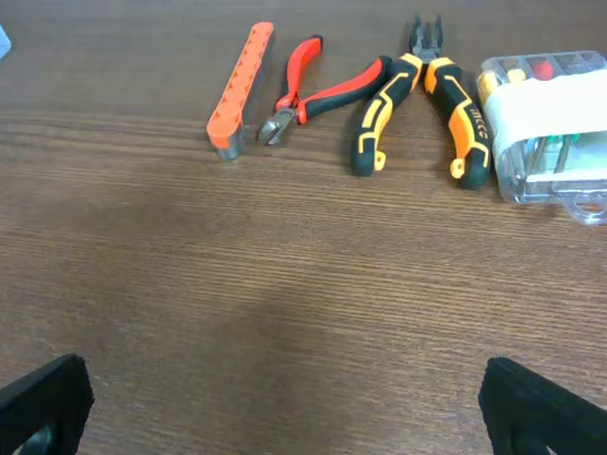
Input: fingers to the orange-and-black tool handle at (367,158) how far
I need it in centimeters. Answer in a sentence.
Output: The Euclidean distance from the gripper fingertips to the orange-and-black tool handle at (367,158) is 16.3 cm.
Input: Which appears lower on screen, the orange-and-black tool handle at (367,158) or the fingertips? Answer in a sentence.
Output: The fingertips are lower in the picture.
